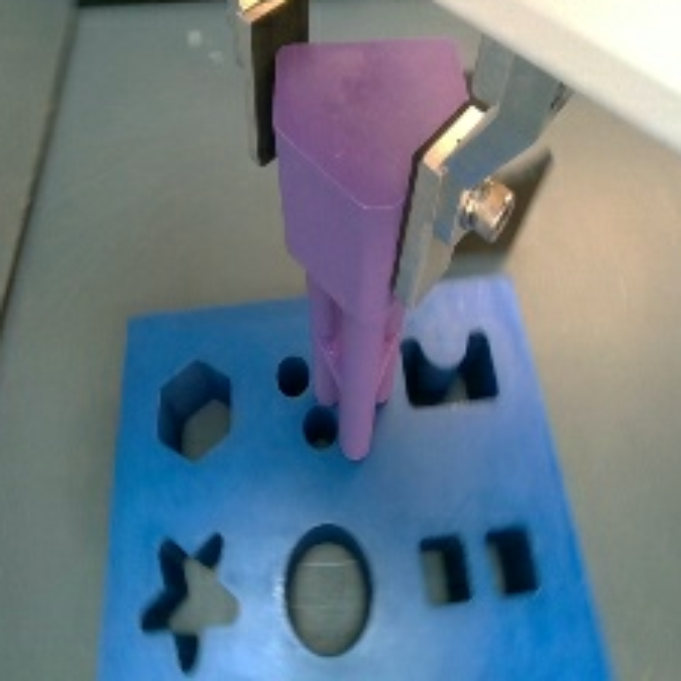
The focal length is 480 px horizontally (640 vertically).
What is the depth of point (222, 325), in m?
0.271
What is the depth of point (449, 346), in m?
0.263
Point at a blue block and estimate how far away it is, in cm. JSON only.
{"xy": [476, 482], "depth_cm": 23.6}
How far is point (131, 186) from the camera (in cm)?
37.2
